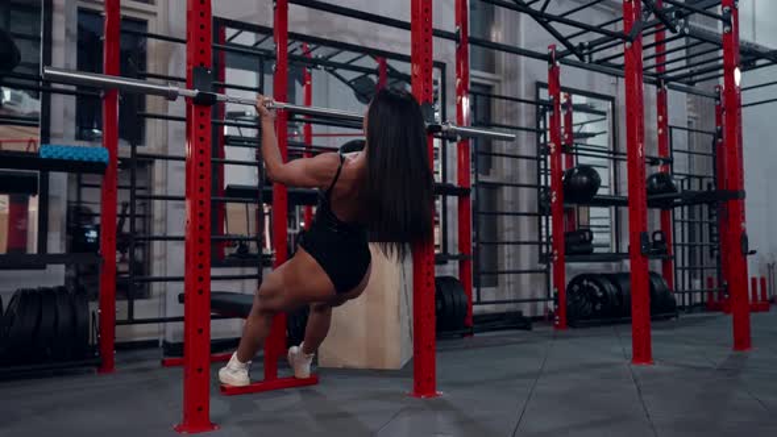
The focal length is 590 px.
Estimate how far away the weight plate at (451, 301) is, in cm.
432.0
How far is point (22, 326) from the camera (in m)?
2.980
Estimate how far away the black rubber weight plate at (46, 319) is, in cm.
302.5
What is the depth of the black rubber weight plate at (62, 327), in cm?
306.4
